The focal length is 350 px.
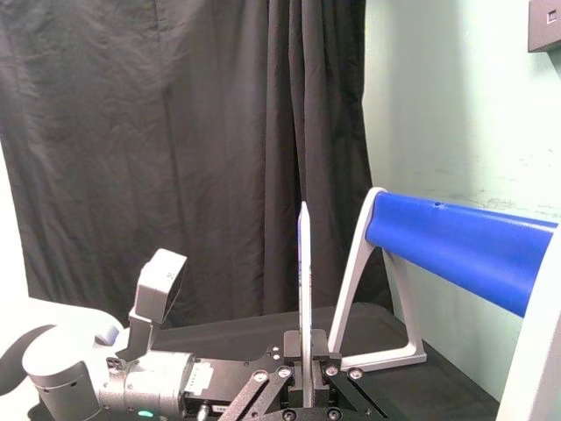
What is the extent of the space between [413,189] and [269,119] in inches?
19.01

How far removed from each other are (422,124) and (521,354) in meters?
0.856

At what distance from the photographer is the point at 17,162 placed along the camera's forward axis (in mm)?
1277

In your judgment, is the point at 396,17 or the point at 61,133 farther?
the point at 61,133

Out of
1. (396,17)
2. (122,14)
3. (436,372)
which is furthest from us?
(122,14)

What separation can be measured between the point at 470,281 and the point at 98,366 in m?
0.337

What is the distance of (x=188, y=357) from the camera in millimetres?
331

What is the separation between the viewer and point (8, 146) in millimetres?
1276

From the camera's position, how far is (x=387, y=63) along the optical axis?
1.114 meters

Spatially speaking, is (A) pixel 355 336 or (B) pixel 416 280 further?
(B) pixel 416 280

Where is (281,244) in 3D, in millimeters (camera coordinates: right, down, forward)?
(-7, 83, 1023)

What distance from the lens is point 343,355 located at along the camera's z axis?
56.5 centimetres

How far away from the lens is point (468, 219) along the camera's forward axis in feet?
0.992

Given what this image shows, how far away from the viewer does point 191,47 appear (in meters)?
1.133

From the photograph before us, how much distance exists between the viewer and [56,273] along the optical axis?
131.0 centimetres

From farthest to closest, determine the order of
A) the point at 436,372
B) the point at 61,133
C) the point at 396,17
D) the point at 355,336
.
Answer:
the point at 61,133 → the point at 396,17 → the point at 355,336 → the point at 436,372

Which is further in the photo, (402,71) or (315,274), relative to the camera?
(402,71)

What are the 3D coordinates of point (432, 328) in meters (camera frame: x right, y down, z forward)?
(0.445, 0.337, 1.028)

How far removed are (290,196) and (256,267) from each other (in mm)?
267

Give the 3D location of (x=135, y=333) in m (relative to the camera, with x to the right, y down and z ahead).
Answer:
(-0.120, 0.095, 0.277)

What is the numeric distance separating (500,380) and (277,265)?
2.030 feet

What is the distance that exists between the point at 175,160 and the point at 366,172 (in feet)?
2.134

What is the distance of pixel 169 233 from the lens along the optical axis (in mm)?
1235
